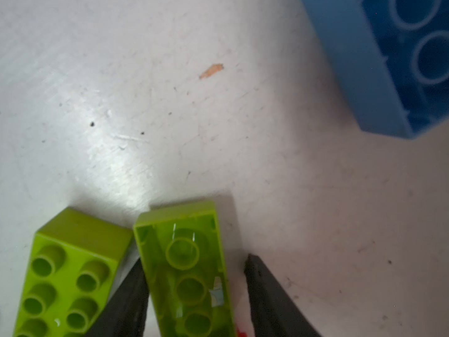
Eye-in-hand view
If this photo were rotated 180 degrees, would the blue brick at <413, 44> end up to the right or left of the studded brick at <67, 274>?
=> Left
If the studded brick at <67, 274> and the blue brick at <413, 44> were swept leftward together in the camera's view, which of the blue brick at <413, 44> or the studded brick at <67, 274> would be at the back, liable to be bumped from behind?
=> The blue brick
